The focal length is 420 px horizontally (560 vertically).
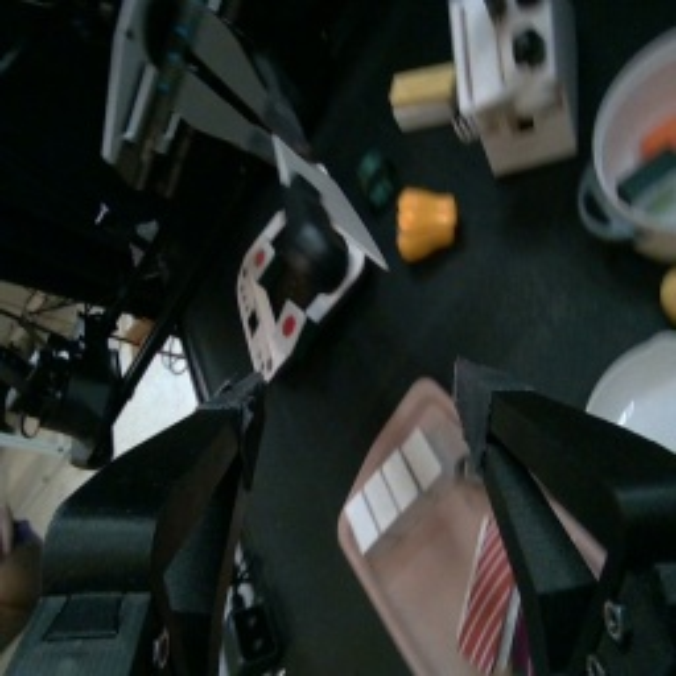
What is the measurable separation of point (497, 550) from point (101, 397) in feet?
2.275

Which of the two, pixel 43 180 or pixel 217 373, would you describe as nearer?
pixel 217 373

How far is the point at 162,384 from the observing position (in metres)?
2.263

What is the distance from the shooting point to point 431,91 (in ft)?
1.495

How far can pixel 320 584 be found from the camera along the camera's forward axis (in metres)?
0.429

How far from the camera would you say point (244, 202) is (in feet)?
2.158

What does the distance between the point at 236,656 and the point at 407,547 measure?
0.191m

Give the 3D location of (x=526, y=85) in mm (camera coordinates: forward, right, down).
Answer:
(305, 140, -145)

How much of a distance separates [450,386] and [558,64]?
0.214 meters

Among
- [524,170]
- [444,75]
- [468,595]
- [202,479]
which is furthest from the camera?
[444,75]

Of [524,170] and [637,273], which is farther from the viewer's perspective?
[524,170]

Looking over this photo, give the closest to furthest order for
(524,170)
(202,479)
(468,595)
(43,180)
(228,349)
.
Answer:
(202,479), (468,595), (524,170), (228,349), (43,180)

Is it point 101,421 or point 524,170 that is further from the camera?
point 101,421

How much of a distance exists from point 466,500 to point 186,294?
0.520m

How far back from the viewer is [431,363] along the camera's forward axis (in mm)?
414

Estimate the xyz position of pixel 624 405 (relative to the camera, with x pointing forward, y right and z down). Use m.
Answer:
(0.296, 0.206, 0.031)

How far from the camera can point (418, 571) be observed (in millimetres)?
372

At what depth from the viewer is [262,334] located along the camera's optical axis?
527 mm

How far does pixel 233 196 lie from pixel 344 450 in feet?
1.230

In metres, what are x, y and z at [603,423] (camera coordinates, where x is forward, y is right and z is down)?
(0.094, 0.061, 0.013)

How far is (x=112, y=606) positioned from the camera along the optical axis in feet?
0.232

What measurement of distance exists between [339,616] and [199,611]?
0.345m

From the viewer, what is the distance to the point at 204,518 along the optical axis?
0.372 ft
